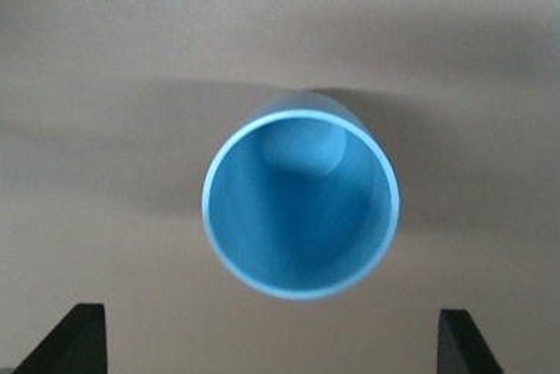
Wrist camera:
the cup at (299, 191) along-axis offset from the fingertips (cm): 16.6
